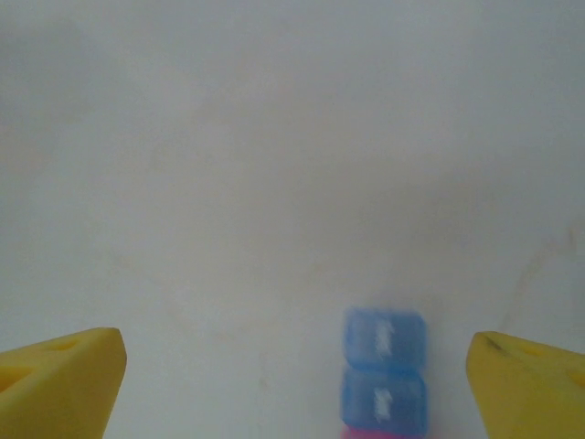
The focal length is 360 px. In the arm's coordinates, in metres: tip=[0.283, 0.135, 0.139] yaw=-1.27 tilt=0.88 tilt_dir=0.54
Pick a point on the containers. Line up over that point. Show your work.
Containers: at (384, 375)
Going straight down, the gripper lands at: (350, 355)
Error right in the picture ≈ 0.016 m
Error up in the picture ≈ -0.009 m
Picture right, in the arm's axes = (cos(yaw), sin(yaw)) = (cos(-1.27), sin(-1.27)) = (0.296, -0.955)
Picture up, in the arm's axes = (-sin(yaw), cos(yaw)) = (0.955, 0.296)
Move = error right × picture right + error up × picture up = 0.016 × (0.296, -0.955) + (-0.009) × (0.955, 0.296) = (-0.004, -0.018) m
Target = tip + move = (0.283, 0.135) + (-0.004, -0.018) = (0.279, 0.117) m
Distance to move = √((-0.004)² + (-0.018)²) = 0.018 m
Lined up to begin with (within 0.02 m)? 0.018 < 0.02, so yes
